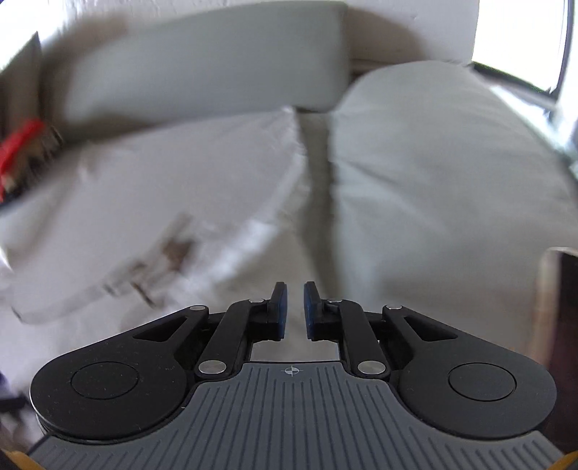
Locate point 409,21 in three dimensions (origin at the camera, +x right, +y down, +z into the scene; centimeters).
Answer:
(24.2, -44.8, 40.4)

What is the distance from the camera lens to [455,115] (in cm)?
22.6

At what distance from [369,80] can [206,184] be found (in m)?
0.27

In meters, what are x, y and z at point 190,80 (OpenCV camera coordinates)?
(-0.197, -0.286, 0.420)

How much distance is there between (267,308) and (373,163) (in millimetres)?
184

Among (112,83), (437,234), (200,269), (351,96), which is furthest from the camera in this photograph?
(112,83)

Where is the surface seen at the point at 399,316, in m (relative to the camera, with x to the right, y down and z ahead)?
(0.034, 0.028, 0.083)

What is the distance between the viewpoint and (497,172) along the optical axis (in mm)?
168

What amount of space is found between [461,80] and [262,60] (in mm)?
321

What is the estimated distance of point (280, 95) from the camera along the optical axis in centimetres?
41.9

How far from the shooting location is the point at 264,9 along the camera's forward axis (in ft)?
1.17

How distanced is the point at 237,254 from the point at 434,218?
0.15 metres

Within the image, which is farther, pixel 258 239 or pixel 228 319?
pixel 258 239

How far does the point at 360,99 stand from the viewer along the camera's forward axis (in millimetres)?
322

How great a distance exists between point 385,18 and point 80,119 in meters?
0.74

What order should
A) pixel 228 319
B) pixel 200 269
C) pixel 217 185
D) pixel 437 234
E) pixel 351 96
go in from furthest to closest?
1. pixel 351 96
2. pixel 217 185
3. pixel 200 269
4. pixel 437 234
5. pixel 228 319

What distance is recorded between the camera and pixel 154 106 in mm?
446

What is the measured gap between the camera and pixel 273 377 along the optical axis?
55mm

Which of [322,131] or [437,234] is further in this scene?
[322,131]

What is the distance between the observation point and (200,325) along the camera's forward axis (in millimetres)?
79

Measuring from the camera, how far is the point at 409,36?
0.43 m

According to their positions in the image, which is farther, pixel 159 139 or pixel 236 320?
pixel 159 139

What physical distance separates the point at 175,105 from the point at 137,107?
0.319 ft
